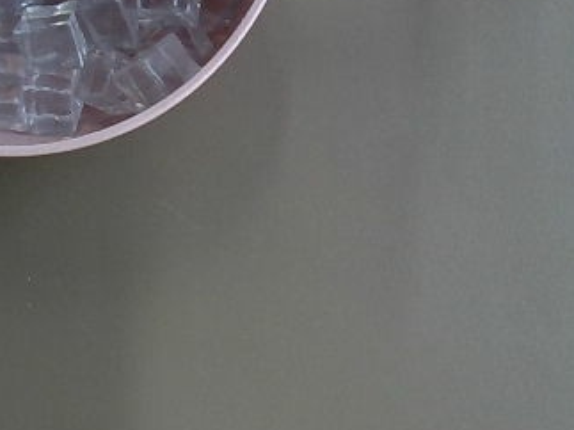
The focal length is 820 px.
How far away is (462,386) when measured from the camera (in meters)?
0.376

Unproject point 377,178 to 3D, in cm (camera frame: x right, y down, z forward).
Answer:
(4.1, -1.7, 38.0)

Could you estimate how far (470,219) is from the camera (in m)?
0.381

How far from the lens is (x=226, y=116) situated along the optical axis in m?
0.379

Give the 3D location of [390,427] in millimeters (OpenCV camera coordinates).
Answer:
(46, 96, 373)

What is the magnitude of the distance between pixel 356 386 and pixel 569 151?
144mm

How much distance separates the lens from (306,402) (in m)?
0.372

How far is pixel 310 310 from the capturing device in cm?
37.5

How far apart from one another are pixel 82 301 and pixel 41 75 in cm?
10.6

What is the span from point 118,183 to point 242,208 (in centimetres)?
5.8

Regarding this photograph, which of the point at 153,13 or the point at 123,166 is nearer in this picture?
the point at 153,13

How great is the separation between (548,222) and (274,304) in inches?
5.09

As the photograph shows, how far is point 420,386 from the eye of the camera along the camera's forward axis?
375 mm

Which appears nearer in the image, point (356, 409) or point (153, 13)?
point (153, 13)

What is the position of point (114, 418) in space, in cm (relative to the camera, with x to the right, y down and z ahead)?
(-7.8, 9.3, 36.7)

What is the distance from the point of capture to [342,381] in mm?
373

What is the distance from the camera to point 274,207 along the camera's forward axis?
0.377m

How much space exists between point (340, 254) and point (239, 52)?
10.4cm

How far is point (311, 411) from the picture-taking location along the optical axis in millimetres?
372

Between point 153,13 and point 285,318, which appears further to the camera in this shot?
point 285,318

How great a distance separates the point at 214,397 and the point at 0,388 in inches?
3.85
